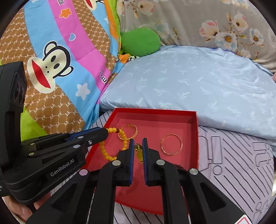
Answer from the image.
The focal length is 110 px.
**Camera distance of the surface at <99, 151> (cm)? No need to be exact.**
27 cm or so.

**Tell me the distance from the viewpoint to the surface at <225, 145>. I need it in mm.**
200 mm.

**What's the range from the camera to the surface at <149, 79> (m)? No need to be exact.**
I'd estimate 0.43 m.

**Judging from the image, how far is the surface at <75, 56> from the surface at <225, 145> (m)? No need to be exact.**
Straight line: 0.60 m.

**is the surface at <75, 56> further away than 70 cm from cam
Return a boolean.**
false

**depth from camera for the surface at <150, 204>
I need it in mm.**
161 mm, roughly.

